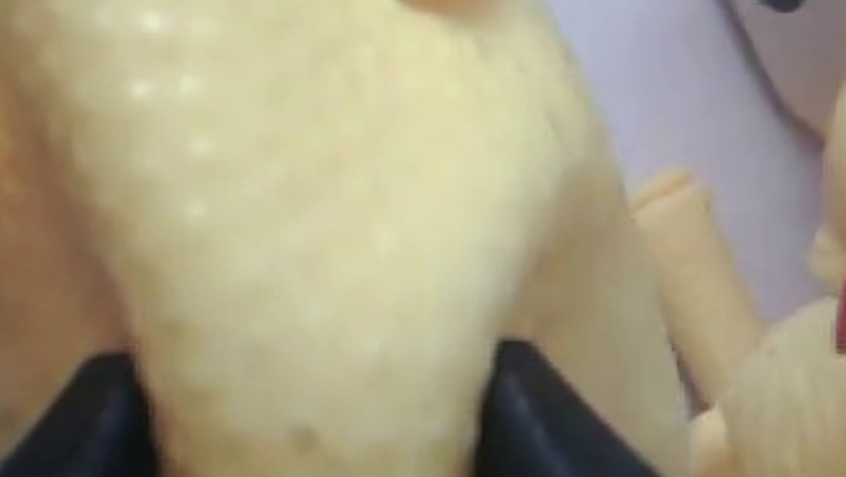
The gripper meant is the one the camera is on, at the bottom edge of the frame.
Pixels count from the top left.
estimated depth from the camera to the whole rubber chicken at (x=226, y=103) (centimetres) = 10
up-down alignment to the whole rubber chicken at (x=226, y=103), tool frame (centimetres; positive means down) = -4
